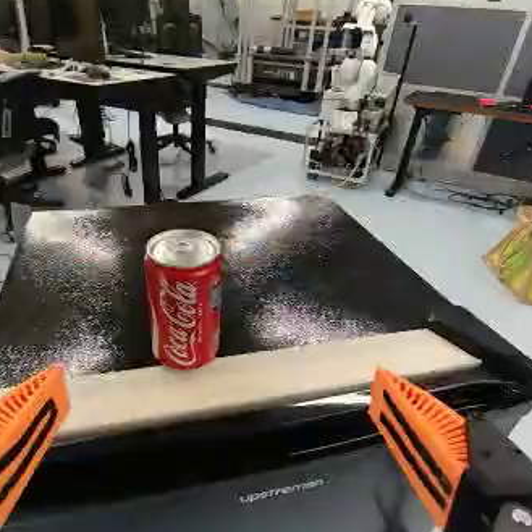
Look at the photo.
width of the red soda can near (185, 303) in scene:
0.05 m
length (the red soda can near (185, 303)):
0.11 m
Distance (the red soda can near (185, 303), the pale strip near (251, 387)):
0.09 m
